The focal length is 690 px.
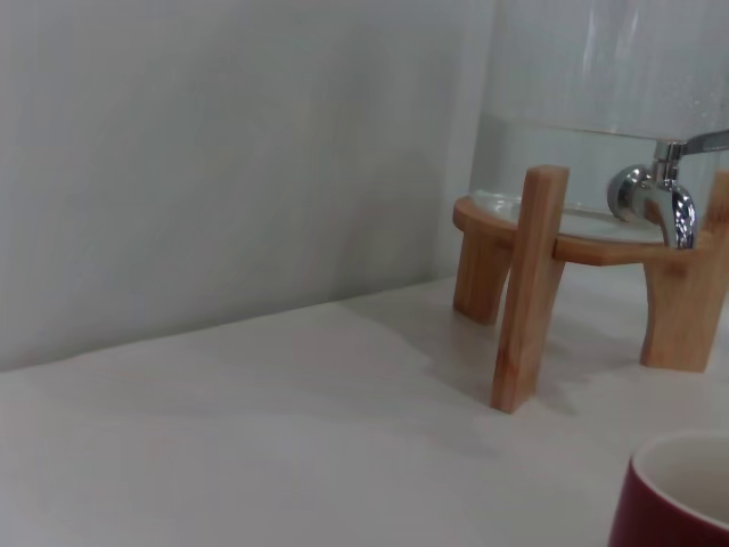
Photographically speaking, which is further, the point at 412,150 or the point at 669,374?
the point at 412,150

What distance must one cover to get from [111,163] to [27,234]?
0.062 m

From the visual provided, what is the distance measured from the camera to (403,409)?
0.396 meters

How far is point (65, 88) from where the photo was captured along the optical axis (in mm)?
384

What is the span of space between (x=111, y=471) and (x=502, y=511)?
17.7 cm

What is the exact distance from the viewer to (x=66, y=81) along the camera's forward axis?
0.383 metres

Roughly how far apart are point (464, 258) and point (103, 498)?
1.079ft

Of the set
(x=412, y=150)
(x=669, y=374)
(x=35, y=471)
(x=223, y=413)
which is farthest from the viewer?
(x=412, y=150)

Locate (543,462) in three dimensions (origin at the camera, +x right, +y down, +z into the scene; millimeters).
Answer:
(96, 95, 357)

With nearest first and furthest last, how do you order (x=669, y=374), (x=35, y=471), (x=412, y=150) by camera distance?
1. (x=35, y=471)
2. (x=669, y=374)
3. (x=412, y=150)

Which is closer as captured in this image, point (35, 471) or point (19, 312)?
point (35, 471)

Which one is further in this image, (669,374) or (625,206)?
(669,374)

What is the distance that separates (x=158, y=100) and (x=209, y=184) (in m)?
0.063

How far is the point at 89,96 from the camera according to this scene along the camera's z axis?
39.4 cm

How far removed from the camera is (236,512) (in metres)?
0.296

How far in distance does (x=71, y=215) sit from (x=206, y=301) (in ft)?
0.373

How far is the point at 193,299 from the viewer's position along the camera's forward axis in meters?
0.480

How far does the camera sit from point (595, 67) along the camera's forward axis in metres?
0.411

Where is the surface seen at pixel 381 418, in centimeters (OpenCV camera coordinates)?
(1.3, 7.8, 38.3)

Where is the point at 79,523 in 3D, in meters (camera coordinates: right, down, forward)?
(-0.111, 0.099, 0.280)

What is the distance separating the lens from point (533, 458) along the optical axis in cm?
36.0

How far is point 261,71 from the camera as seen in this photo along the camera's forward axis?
0.462 metres

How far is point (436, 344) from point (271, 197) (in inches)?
6.24
